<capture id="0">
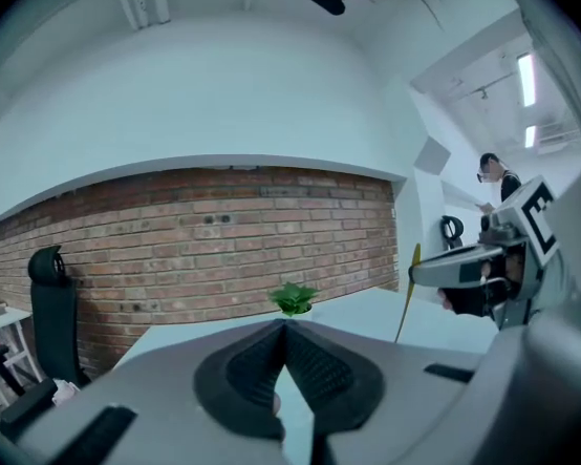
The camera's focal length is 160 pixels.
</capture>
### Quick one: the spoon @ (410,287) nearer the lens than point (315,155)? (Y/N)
Y

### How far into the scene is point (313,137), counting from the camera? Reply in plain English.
Measured from the camera, point (313,137) is 66.4 centimeters away.

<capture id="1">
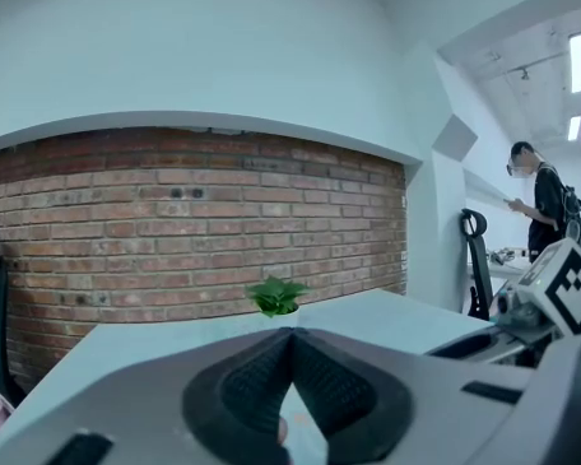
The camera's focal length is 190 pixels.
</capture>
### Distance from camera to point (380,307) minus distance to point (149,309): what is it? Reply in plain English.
Subtracting the depth of point (149,309) from that of point (380,307) gives 13.2 centimeters.

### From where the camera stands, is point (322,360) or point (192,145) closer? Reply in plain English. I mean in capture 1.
Point (322,360) and point (192,145) differ in depth, and the closer of them is point (322,360).

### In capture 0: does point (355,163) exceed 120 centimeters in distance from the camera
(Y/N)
N

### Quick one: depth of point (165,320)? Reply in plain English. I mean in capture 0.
Seen from the camera, point (165,320) lies at a depth of 52.0 centimeters.

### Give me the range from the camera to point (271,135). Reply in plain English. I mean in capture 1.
The camera's distance to point (271,135) comes out to 71.5 centimeters.

